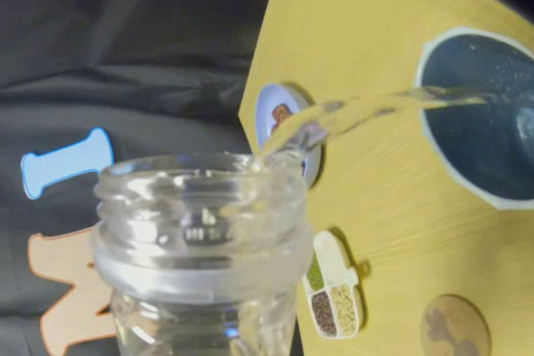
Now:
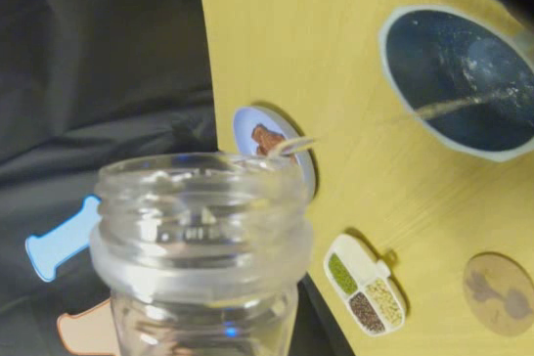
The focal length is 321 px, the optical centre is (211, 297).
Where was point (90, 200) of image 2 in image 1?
[97, 135]
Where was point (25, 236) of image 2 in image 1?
[25, 152]
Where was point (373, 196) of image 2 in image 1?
[367, 203]
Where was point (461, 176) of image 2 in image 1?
[460, 213]
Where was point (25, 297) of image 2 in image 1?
[6, 210]
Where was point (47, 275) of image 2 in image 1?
[33, 193]
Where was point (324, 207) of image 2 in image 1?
[318, 199]
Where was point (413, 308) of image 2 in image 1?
[368, 323]
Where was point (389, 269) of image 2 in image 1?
[358, 278]
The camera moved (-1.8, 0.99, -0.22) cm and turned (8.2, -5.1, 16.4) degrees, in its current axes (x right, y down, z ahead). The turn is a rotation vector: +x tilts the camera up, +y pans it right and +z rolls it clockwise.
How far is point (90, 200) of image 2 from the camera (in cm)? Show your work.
Match in image 1: (97, 135)
Lens distortion: too large to triangulate
Depth ≈ 86.8 cm
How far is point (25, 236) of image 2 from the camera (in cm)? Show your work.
Match in image 1: (25, 152)
Lens distortion: too large to triangulate
Depth ≈ 89.8 cm
